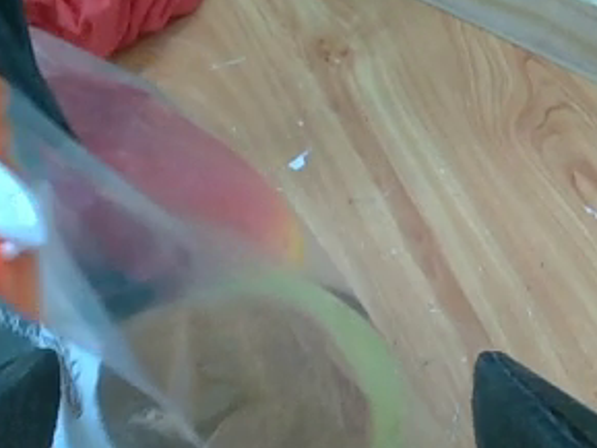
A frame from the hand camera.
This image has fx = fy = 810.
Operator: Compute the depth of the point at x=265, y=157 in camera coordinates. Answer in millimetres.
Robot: Approx. 466 millimetres
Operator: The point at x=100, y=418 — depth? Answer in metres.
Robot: Approx. 0.152 metres
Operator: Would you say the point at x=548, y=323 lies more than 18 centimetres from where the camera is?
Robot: Yep
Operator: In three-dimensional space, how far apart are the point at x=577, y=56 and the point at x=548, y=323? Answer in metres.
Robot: Approx. 0.164 metres
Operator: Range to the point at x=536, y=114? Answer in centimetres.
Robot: Approx. 45.4 centimetres
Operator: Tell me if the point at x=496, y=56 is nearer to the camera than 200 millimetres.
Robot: Nope
